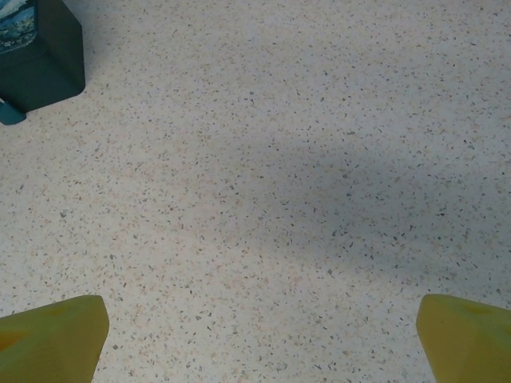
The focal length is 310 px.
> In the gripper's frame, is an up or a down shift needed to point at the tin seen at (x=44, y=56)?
Up
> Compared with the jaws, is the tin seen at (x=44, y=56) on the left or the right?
Left
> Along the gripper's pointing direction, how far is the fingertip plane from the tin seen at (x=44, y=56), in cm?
26.5 cm
